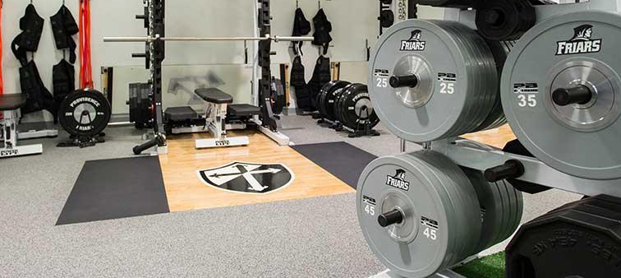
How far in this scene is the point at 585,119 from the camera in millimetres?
1355

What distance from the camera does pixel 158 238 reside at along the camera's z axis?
2.61 metres

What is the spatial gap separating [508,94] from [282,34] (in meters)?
5.99

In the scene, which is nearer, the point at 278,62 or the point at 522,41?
the point at 522,41

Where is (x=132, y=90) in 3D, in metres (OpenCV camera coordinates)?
(-2.13, -0.57, 5.69)

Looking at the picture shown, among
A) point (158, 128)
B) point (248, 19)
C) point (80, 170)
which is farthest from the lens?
point (248, 19)

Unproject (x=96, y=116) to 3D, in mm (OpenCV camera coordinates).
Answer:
(-2233, -236, 4946)

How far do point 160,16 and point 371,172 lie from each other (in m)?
3.79

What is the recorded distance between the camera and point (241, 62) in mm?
6870

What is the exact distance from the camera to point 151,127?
5.94 m

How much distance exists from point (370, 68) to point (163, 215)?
1708mm

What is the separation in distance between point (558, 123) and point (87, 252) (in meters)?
2.20

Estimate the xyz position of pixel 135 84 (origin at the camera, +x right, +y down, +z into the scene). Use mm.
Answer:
(-2095, -655, 5719)

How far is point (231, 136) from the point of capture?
18.3ft

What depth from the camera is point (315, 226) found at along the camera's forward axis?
2.81m

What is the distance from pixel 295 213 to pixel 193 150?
216 cm

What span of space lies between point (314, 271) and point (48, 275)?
1.22 metres

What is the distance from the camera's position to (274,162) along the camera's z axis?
4.42m

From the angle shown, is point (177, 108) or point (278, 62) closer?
point (177, 108)

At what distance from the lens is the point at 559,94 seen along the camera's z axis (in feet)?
4.35

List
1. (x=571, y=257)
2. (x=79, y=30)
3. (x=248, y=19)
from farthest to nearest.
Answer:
1. (x=248, y=19)
2. (x=79, y=30)
3. (x=571, y=257)

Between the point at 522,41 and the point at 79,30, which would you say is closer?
the point at 522,41

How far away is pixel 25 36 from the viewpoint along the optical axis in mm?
5598
